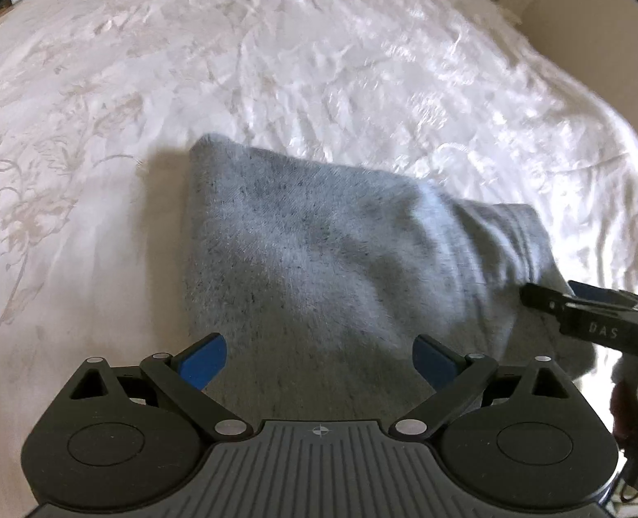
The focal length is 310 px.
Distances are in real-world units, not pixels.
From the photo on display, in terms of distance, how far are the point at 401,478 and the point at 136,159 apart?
25.1 centimetres

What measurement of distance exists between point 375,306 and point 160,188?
0.171 m

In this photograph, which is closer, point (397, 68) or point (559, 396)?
point (559, 396)

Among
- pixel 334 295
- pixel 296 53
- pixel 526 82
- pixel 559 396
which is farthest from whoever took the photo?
pixel 526 82

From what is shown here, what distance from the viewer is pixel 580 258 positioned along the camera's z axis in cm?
30.6

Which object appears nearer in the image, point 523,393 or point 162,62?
point 523,393

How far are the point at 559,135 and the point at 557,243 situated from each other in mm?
247

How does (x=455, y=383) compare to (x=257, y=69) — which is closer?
(x=455, y=383)

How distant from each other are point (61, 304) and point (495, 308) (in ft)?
1.059

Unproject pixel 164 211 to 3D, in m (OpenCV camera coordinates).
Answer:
(-0.108, -0.034, 0.197)

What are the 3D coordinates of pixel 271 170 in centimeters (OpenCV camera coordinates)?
(-3.3, -6.1, 20.7)

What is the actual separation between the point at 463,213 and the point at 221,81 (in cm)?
24.1

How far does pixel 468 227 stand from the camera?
0.230 m

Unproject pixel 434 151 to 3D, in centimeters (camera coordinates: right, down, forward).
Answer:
(10.9, -10.3, 26.9)

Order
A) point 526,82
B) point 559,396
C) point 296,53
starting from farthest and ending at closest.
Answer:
point 526,82
point 296,53
point 559,396

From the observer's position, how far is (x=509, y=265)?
22.2 cm

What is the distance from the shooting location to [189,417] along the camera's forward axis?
6.3 centimetres

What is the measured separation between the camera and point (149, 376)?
7.7 cm

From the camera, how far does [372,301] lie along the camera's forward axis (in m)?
0.194

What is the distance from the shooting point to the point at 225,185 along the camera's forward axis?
0.634 ft

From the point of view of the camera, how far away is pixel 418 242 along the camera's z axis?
21.3 centimetres

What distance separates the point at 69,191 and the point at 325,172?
204 mm

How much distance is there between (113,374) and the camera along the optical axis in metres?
0.074
